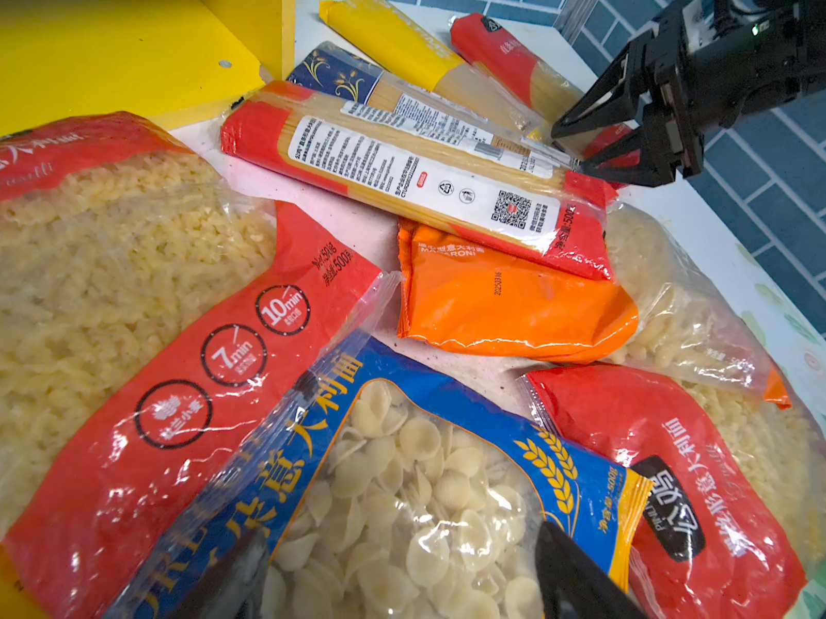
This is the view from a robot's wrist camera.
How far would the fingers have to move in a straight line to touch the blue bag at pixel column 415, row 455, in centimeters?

7.6

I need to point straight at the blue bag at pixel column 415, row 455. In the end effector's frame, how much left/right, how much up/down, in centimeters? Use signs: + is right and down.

1.0, 3.6

